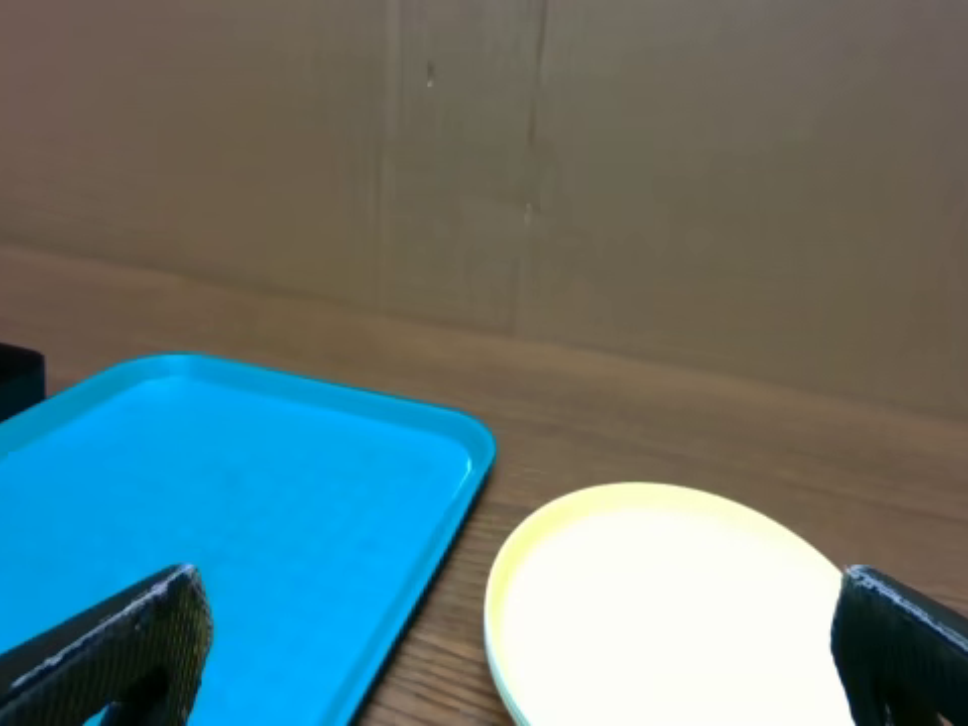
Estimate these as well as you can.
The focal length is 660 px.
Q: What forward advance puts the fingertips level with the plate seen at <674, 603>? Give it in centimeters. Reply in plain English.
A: 18.3 centimeters from the fingertips.
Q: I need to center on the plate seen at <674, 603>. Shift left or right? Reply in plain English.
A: Right!
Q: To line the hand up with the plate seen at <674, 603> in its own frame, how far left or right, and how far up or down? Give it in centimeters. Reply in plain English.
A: Shift 7.9 centimeters to the right and 18.3 centimeters down.
